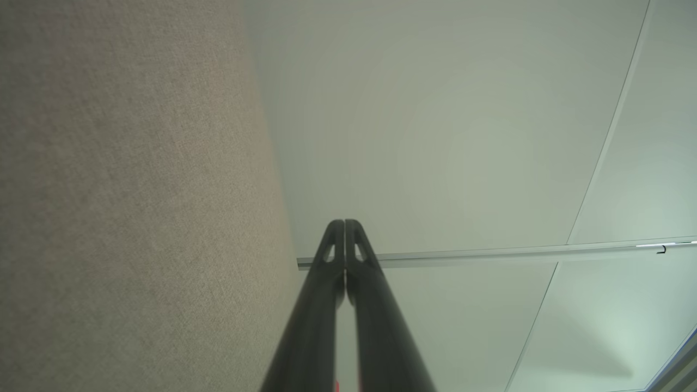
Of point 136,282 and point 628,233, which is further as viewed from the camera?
point 628,233

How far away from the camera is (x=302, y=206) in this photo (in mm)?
870

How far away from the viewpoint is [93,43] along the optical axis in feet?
0.448

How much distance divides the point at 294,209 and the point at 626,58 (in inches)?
38.30

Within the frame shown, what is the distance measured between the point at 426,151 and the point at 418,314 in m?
0.682

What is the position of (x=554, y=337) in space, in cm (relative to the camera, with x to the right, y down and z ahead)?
(88.7, 55.4, 110.9)

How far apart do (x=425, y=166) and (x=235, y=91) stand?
0.605 m

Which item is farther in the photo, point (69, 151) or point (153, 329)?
point (153, 329)

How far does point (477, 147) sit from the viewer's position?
752 mm

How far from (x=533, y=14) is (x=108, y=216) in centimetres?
85.1

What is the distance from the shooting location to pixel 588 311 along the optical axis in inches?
40.26

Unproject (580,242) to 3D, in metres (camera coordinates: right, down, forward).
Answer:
(0.780, 0.111, 0.870)

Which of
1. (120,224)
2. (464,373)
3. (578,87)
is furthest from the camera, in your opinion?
(464,373)

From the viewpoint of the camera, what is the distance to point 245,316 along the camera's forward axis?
295 mm

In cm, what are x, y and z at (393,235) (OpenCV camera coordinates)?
(15.7, 9.2, 92.2)

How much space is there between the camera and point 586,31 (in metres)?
0.591

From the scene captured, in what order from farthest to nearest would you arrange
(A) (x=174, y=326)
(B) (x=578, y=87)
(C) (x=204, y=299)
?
(B) (x=578, y=87)
(C) (x=204, y=299)
(A) (x=174, y=326)

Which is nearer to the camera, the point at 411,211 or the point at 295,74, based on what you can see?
the point at 295,74

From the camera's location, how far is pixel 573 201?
0.804m

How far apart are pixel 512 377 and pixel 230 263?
5.103 ft

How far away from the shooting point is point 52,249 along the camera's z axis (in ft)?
0.388

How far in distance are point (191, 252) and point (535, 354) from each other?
1499 millimetres

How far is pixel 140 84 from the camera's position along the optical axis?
16.7cm
